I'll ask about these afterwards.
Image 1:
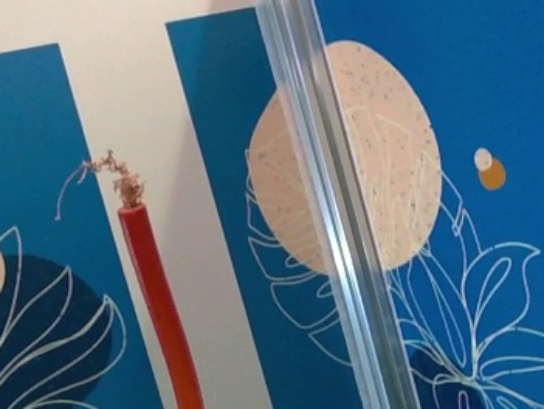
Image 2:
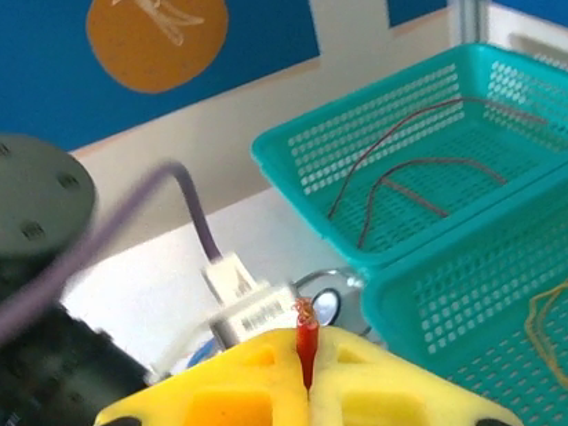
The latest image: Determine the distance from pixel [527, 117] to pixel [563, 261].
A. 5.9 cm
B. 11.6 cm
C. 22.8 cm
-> C.
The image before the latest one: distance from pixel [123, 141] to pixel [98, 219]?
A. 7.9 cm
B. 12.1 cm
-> A.
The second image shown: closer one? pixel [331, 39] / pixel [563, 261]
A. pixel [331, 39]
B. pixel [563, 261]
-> B.
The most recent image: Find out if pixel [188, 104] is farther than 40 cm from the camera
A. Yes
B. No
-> A.
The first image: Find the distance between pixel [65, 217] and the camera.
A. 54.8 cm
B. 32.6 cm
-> A.
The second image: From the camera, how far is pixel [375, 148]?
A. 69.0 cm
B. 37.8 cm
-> A.
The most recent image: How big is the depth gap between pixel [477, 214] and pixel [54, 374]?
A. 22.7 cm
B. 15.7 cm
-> A.
